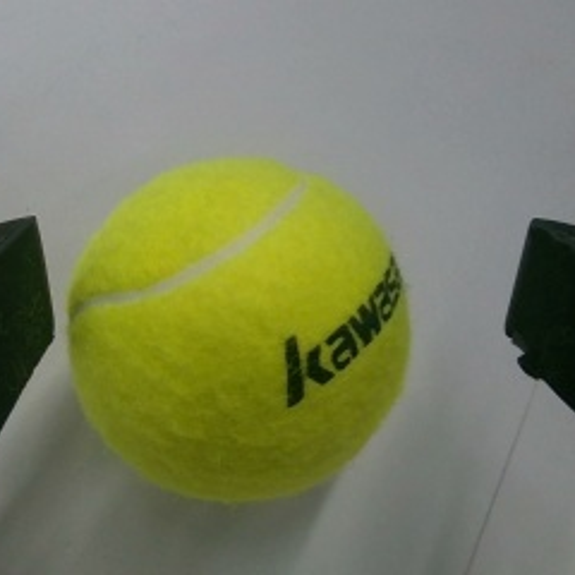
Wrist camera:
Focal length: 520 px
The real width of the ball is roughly 5.7 cm.
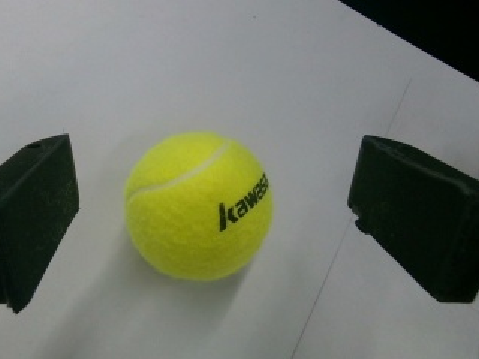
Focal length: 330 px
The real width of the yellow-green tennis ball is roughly 6.1 cm.
